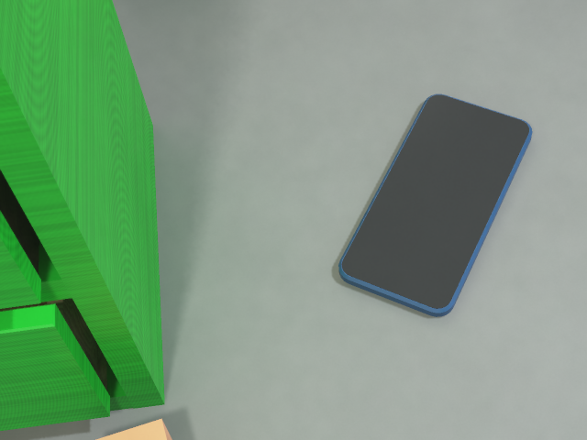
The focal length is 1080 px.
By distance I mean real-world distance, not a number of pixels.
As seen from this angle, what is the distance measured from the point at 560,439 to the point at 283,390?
0.15 meters

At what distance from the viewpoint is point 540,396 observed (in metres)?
0.60

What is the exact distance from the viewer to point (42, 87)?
42.0cm

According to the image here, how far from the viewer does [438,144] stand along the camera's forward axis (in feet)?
2.24

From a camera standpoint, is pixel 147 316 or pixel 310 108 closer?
pixel 147 316

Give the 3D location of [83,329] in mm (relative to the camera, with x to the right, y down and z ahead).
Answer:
(-110, 57, 563)

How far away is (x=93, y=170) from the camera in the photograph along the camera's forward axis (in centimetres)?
49.7

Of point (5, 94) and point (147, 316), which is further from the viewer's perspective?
point (147, 316)

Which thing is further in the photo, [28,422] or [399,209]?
[399,209]

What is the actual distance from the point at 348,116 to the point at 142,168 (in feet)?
0.48

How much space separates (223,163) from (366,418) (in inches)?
7.77

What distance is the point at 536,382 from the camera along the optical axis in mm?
600

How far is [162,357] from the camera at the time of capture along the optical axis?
628 mm

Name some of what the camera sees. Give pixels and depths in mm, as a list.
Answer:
- phone [436, 204]: 658 mm

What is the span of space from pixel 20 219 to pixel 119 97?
14.8cm

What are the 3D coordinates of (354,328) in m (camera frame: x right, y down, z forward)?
(0.036, 0.063, 0.627)

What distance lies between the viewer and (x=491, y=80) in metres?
0.71

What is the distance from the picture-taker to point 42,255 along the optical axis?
49.3 centimetres
